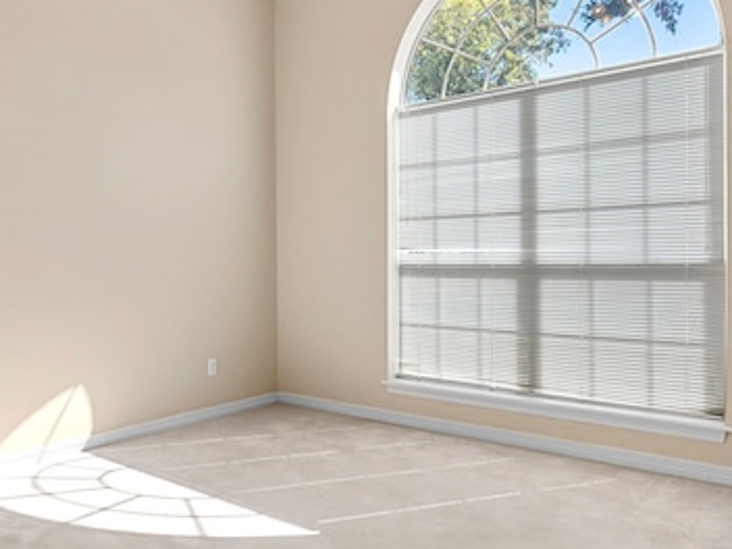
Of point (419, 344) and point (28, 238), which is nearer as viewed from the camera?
point (28, 238)

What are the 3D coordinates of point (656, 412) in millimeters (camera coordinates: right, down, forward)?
(1360, 660, 3587)

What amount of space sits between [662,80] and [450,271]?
4.73 feet

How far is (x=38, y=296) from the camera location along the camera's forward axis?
10.9 ft

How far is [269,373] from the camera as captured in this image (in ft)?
15.8

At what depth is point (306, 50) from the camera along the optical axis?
4620 mm

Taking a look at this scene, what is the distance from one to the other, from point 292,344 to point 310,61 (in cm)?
189

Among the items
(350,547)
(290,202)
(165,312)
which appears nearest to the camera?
(350,547)

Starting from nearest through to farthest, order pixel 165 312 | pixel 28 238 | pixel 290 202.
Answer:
1. pixel 28 238
2. pixel 165 312
3. pixel 290 202

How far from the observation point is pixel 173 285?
4.08 m

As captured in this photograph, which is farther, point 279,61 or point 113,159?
point 279,61

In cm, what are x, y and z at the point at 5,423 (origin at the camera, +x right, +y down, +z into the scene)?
(-173, 72, 317)

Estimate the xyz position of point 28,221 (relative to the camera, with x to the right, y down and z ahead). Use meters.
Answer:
(-1.66, -0.26, 3.26)

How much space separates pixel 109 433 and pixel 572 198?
276 centimetres

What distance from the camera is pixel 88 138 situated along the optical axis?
11.7ft

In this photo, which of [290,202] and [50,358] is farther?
[290,202]

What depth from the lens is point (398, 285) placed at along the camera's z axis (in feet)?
14.4

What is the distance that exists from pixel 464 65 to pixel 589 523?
8.41ft

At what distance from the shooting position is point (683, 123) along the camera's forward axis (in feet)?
11.4

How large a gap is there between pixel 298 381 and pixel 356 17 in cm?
239

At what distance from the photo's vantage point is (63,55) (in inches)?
135

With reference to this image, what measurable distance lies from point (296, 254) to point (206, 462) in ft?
5.65

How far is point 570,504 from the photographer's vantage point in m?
3.02
